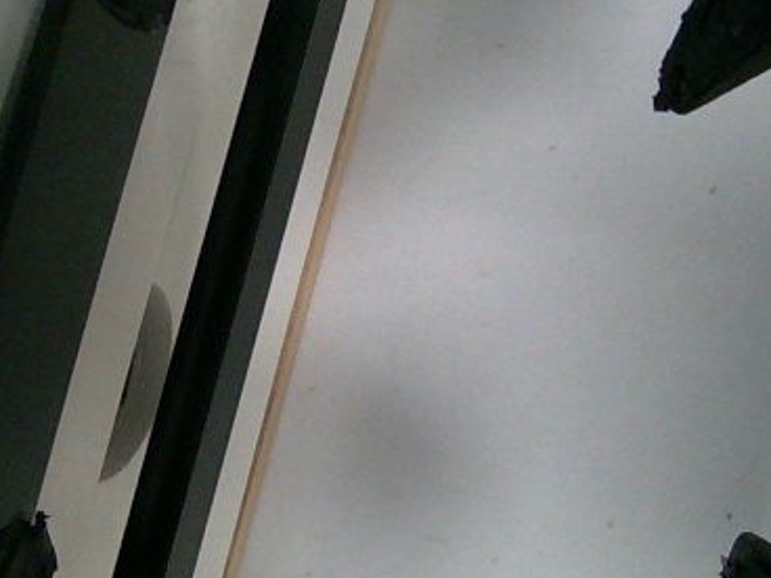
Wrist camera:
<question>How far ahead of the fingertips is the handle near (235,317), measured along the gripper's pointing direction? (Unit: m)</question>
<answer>around 0.022 m</answer>
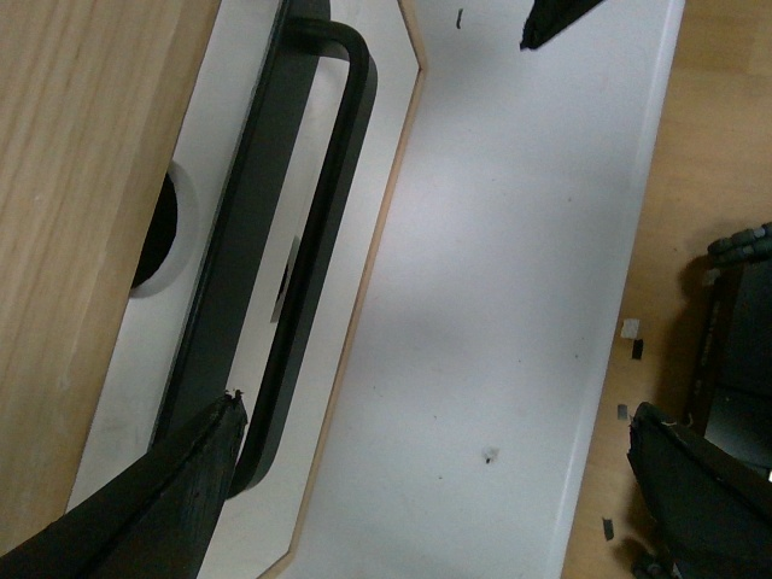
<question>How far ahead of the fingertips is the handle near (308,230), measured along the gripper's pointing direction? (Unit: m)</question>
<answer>around 0.078 m</answer>
